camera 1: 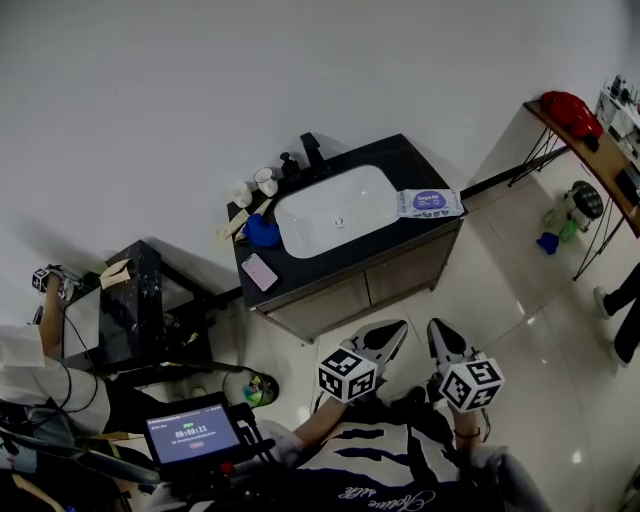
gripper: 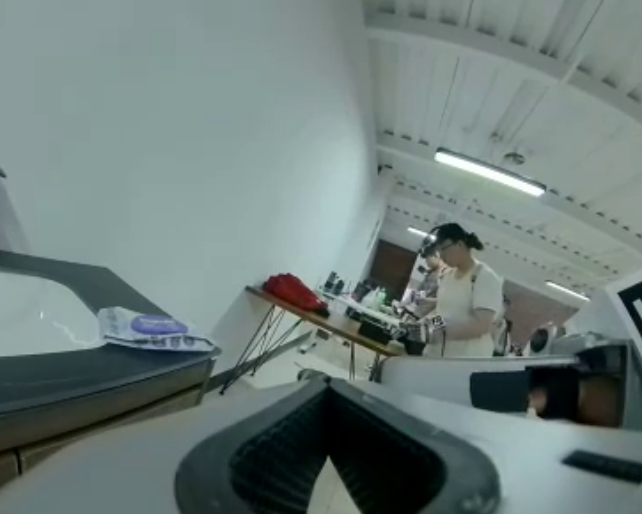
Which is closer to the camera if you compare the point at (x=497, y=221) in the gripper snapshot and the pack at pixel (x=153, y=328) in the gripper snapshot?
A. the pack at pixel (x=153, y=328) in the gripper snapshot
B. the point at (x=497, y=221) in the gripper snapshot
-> A. the pack at pixel (x=153, y=328) in the gripper snapshot
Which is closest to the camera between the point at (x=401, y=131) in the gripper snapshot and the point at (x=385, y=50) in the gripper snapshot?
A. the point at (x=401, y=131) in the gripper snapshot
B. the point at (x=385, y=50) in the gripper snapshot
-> B. the point at (x=385, y=50) in the gripper snapshot
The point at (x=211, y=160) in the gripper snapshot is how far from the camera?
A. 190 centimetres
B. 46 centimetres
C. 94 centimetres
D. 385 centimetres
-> C. 94 centimetres
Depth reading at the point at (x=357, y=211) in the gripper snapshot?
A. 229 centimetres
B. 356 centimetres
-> B. 356 centimetres
